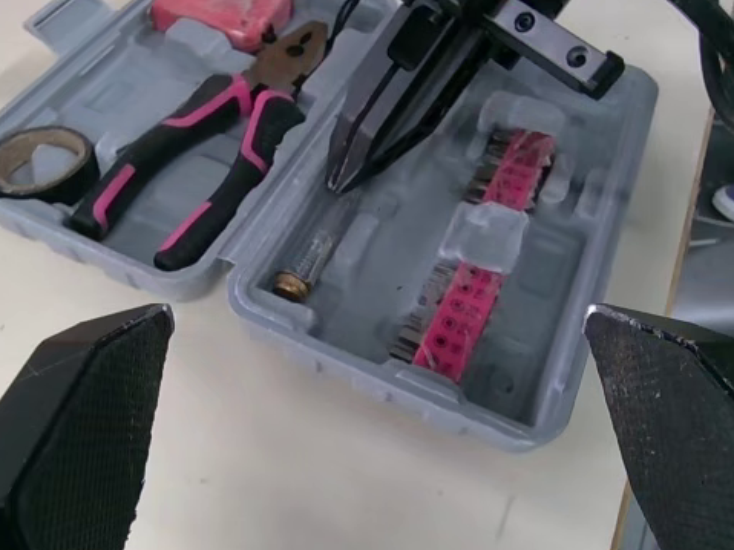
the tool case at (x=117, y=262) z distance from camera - 0.21 metres
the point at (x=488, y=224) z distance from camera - 0.24 metres
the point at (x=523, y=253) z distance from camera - 0.24 metres
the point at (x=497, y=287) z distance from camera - 0.22 metres
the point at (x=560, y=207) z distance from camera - 0.25 metres
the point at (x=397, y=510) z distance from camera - 0.19 metres
